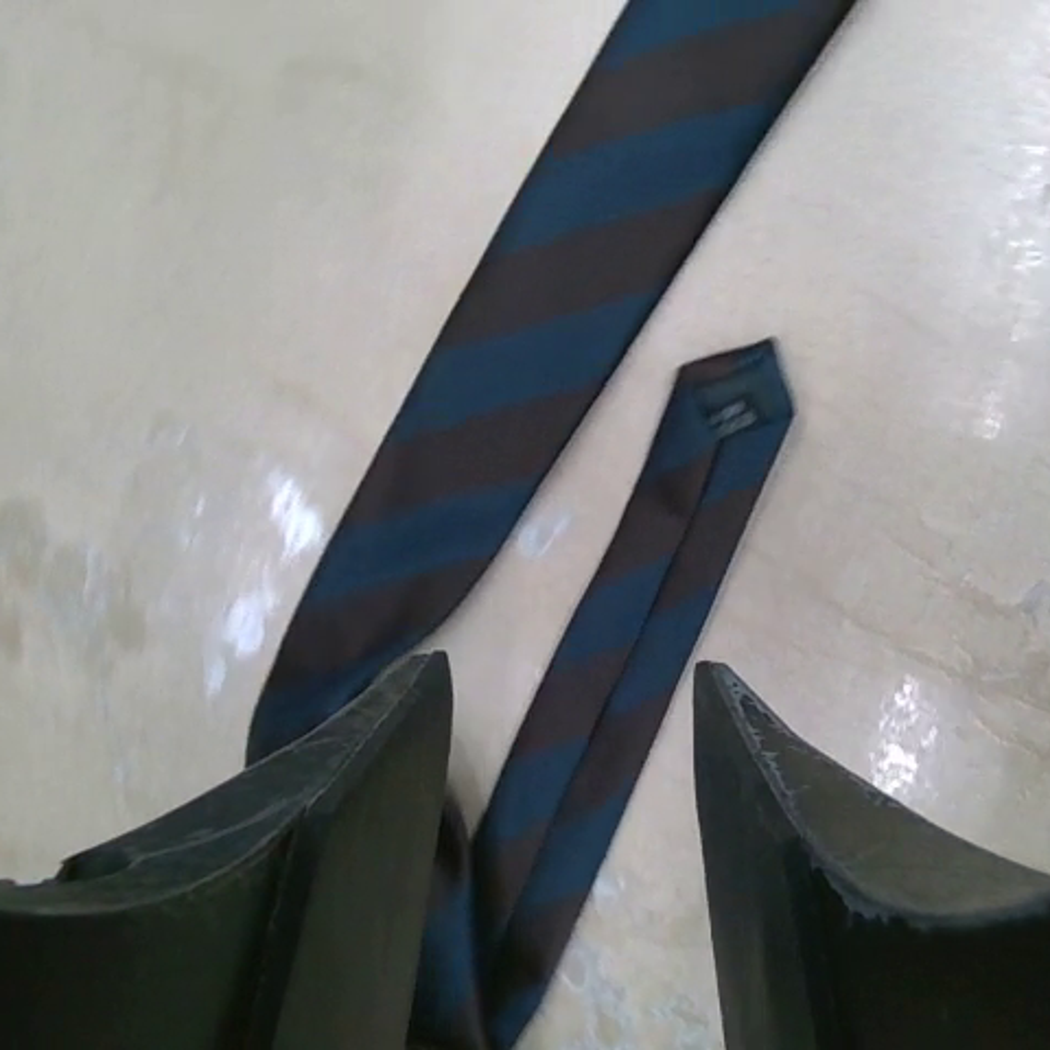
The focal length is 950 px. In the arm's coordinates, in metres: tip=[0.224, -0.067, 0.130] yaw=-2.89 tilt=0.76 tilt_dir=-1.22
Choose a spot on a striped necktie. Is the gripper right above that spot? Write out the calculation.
Striped necktie: pixel (705, 60)
Spot straight below the gripper: (629, 578)
Error right in the picture ≈ 0.020 m
Error up in the picture ≈ 0.141 m
Picture right, in the arm's axes = (cos(yaw), sin(yaw)) = (cos(-2.89), sin(-2.89)) = (-0.969, -0.249)
Picture up, in the arm's axes = (-sin(yaw), cos(yaw)) = (0.249, -0.969)
Move = error right × picture right + error up × picture up = 0.020 × (-0.969, -0.249) + 0.141 × (0.249, -0.969) = (0.016, -0.142) m
New position = tip + move = (0.224, -0.067) + (0.016, -0.142) = (0.240, -0.209) m
Length of the move = √(0.016² + (-0.142)²) = 0.143 m
Lined up (within 0.02 m)? 0.143 ≥ 0.02, so no
